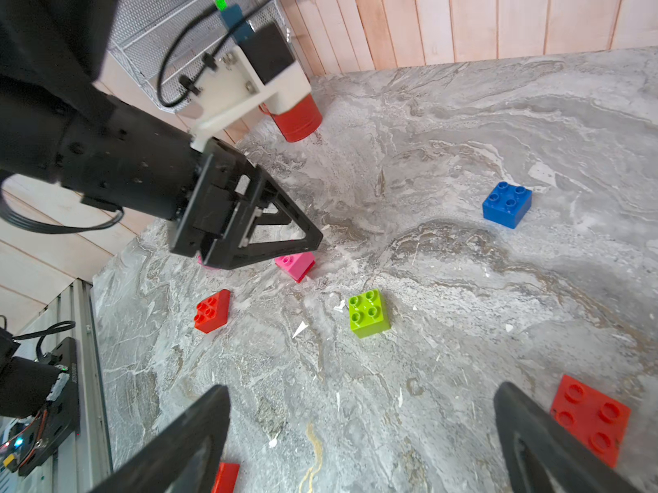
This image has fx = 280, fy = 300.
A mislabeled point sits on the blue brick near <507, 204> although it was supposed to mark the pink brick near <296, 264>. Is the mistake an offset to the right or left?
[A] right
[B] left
A
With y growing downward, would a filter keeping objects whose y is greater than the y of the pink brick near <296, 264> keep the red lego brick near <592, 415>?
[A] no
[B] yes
B
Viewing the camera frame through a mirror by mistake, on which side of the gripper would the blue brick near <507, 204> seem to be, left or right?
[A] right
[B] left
B
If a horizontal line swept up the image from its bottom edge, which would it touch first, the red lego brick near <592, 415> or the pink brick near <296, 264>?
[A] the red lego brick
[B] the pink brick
A
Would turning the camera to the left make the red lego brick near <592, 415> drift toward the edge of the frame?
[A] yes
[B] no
A
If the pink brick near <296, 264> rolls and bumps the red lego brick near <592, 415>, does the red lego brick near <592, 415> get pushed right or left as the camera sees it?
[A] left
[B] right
B
